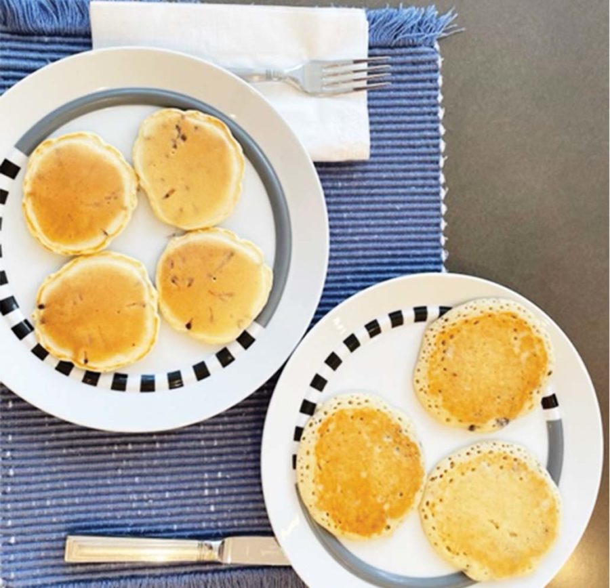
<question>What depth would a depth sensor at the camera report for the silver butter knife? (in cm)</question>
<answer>77.8 centimetres</answer>
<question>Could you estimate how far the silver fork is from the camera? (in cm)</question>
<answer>78.8 centimetres</answer>
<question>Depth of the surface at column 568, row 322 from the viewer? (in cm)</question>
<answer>83.8 centimetres</answer>
